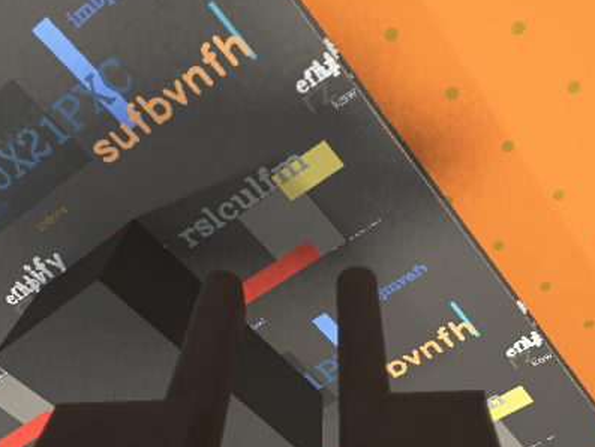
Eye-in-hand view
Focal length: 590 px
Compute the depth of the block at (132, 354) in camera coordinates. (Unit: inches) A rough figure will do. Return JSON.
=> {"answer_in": 6}
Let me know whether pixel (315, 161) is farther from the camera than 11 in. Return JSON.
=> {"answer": false}
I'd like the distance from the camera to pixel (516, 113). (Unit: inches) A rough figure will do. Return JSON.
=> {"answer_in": 6}
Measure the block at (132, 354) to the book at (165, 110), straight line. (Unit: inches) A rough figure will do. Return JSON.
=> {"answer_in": 2}
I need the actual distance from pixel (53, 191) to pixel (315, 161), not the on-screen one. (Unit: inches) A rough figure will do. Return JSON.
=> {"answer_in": 3}
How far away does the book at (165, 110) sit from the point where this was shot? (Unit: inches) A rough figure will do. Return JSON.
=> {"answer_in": 6}
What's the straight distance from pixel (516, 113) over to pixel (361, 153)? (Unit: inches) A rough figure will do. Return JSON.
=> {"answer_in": 2}
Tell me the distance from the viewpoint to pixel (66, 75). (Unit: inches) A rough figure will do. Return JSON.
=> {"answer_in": 6}
